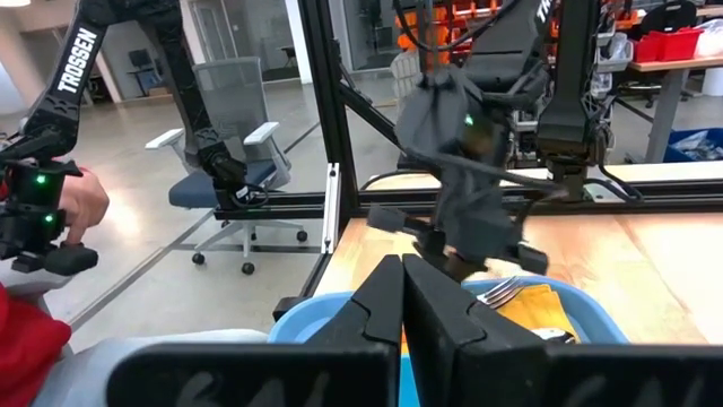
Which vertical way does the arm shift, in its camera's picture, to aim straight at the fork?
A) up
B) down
B
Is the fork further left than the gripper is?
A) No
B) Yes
A
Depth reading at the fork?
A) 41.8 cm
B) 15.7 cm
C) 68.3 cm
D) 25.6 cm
A
